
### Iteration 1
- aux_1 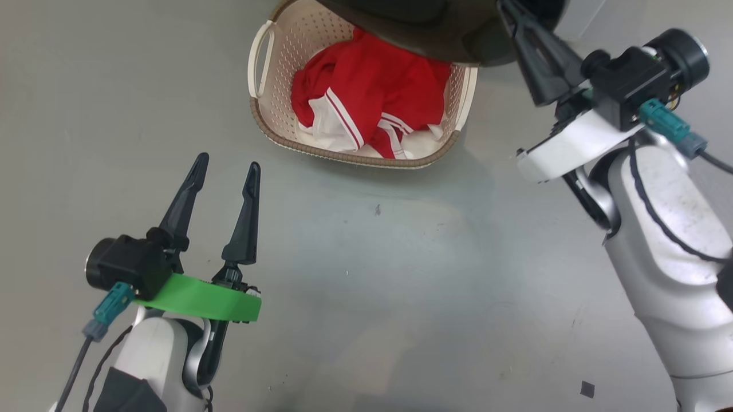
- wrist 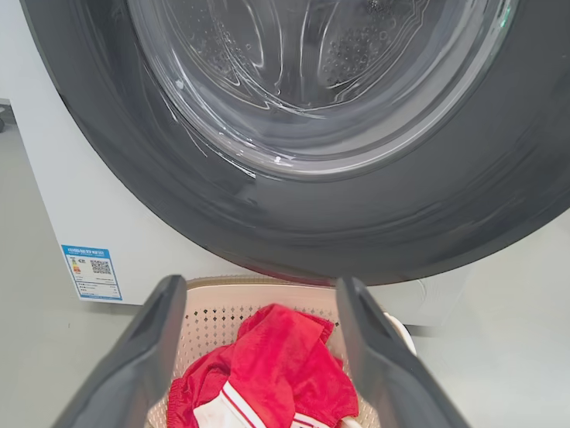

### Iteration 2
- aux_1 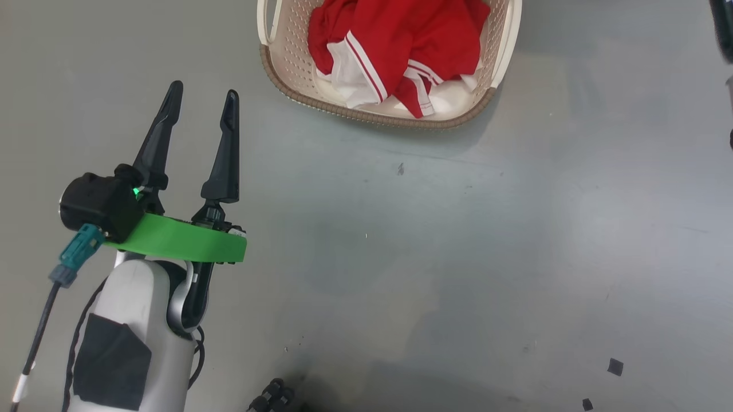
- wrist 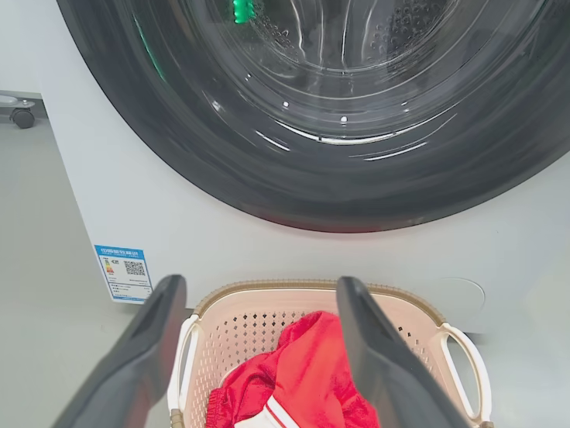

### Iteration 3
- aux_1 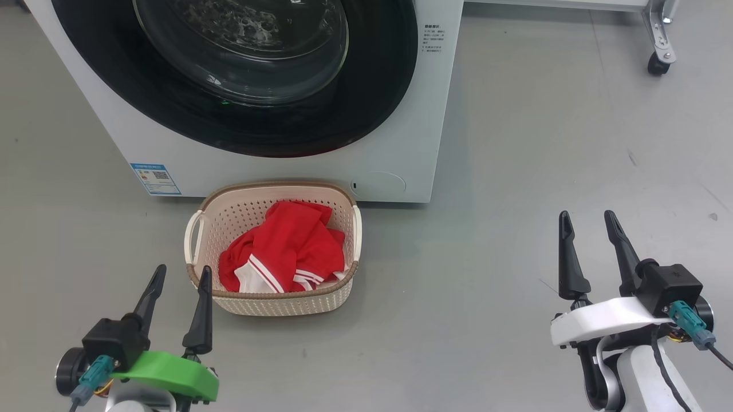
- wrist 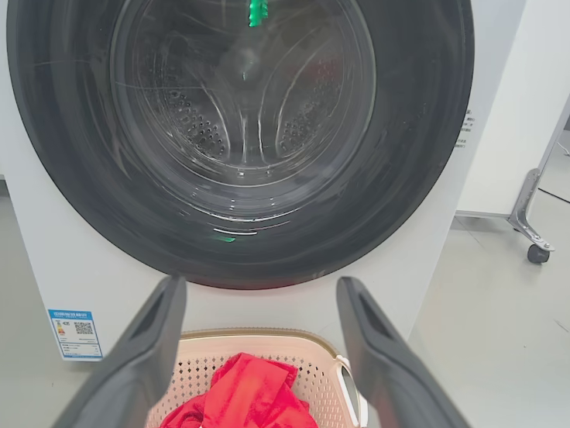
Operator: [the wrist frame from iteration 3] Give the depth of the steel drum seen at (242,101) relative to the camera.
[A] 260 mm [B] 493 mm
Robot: B
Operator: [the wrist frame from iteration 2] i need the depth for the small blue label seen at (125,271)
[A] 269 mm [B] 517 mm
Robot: B
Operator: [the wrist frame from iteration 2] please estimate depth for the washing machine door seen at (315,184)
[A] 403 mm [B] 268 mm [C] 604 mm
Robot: A
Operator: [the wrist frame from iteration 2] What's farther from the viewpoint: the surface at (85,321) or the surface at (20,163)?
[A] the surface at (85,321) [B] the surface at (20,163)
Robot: B
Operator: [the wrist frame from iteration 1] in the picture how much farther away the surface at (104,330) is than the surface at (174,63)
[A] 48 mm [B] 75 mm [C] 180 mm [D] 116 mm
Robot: D
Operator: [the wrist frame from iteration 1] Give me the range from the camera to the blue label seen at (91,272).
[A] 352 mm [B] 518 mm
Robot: B
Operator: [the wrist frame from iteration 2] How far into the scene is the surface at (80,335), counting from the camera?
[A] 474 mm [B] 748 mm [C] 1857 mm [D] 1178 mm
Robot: A
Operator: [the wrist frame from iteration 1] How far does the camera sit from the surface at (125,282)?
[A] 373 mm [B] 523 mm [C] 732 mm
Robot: B
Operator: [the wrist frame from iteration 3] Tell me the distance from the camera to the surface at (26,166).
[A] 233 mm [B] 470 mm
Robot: B
